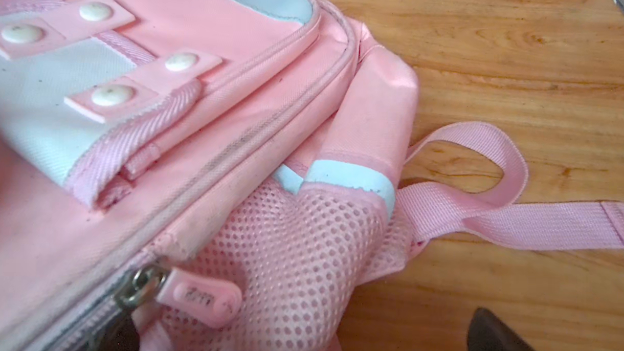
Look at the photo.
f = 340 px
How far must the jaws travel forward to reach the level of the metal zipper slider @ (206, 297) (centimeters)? 0.7 cm
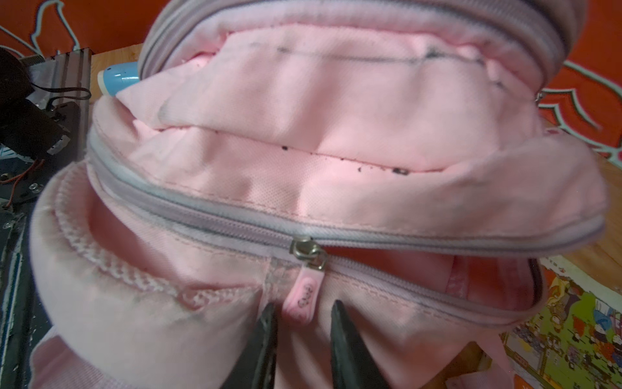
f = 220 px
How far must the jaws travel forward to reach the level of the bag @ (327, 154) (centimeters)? 1.7 cm
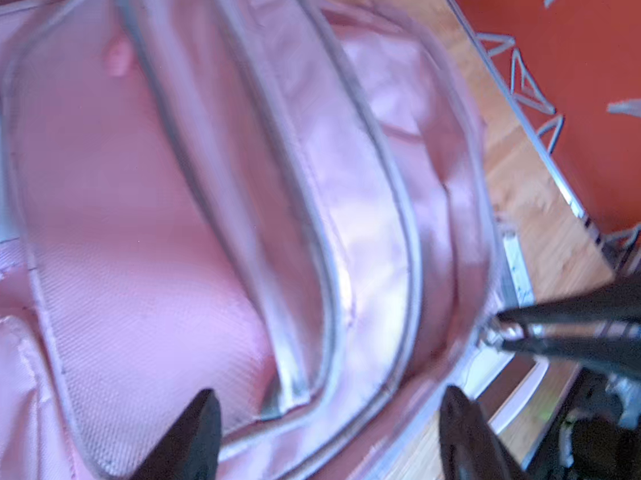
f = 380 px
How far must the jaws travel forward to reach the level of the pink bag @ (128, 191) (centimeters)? 10.4 cm
